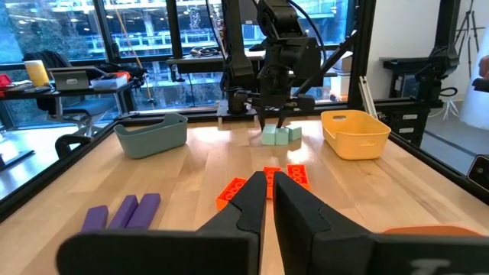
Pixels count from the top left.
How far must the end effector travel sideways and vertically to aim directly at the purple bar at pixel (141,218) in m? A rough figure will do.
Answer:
0.16 metres to the left; 0.16 metres down
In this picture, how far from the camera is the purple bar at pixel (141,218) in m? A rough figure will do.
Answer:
approximately 0.34 metres
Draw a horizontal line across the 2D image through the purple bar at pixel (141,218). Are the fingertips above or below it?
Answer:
above
